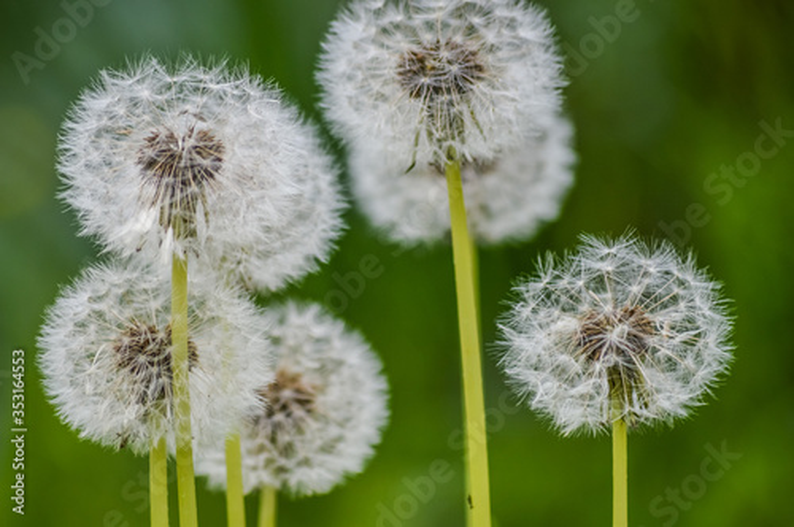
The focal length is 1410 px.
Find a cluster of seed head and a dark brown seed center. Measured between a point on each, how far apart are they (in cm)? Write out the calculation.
Cluster of seed head: pixel (137, 357), depth ≈ 26.3 cm
Dark brown seed center: pixel (180, 172), depth ≈ 26.1 cm
Gap across the image ≈ 3.6 cm
Depth gap = 26.3 − 26.1 = 0.2 cm
Total distance = √(gap across the image² + depth gap²) = √(3.6² + 0.2²) = 3.6 cm
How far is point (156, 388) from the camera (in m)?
0.259
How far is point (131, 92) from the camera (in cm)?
27.9
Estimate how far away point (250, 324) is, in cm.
26.7
